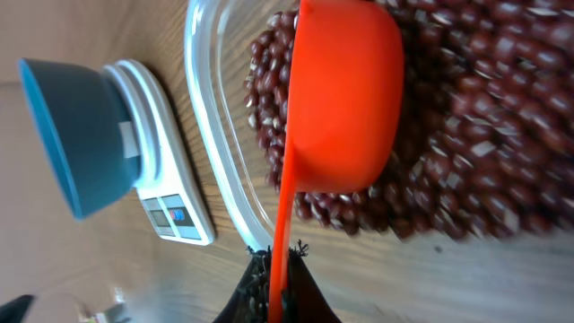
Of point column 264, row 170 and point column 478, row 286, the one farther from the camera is point column 264, row 170.
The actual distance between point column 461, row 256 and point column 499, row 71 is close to 0.088 meters.
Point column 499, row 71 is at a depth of 0.081 meters.
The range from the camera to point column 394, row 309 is 0.168 meters.
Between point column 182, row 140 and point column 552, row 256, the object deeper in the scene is point column 182, row 140.
